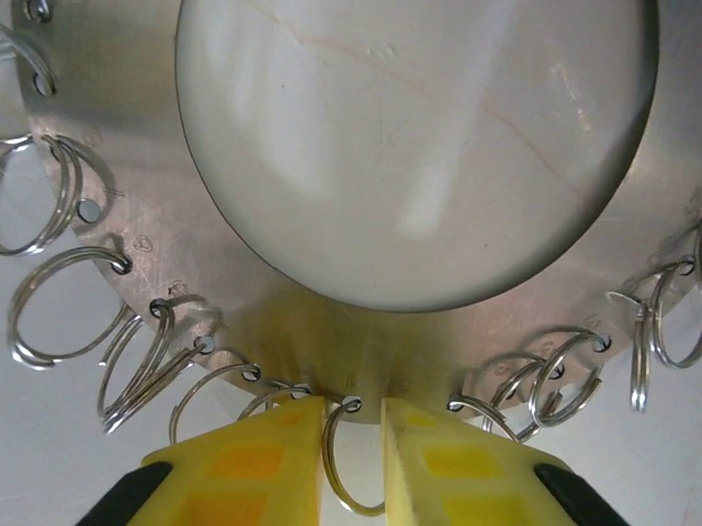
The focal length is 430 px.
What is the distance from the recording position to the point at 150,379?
0.09 metres

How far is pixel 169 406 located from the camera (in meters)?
0.10

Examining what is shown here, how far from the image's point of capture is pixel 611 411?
0.10m

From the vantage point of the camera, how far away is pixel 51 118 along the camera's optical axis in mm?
78

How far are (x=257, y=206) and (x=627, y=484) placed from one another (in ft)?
0.38

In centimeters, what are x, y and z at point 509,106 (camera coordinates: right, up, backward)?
(3.1, 3.0, -8.2)

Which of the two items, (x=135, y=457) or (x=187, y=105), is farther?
(x=135, y=457)

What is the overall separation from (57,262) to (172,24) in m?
0.05

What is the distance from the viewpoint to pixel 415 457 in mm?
66

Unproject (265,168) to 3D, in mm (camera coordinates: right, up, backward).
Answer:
(-16, 18, -83)

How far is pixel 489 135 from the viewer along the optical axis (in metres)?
0.08

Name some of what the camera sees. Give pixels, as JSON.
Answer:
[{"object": "split ring", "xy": [349, 409]}]

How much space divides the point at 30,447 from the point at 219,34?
10.0 centimetres

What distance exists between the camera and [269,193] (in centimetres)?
8.5

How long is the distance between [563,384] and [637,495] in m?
0.04

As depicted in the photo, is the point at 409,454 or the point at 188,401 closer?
the point at 409,454

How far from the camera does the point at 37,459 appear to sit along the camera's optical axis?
0.10 metres
